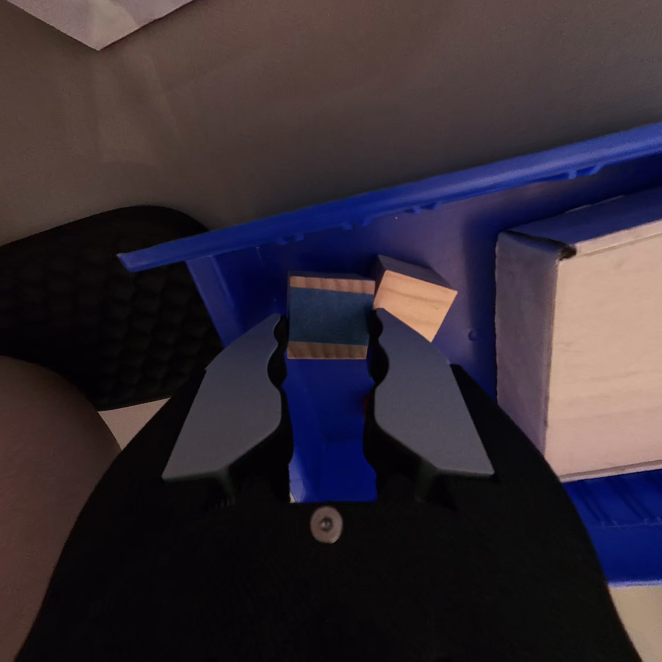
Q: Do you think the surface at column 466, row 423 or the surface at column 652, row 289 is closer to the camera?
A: surface at column 466, row 423
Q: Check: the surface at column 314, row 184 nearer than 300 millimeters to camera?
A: Yes.
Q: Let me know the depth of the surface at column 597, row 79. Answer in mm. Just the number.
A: 132
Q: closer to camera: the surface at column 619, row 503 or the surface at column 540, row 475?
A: surface at column 540, row 475
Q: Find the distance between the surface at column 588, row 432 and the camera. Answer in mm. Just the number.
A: 161
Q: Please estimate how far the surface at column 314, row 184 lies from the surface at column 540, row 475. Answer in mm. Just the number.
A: 158
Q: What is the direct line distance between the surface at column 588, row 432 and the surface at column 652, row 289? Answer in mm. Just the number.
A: 86
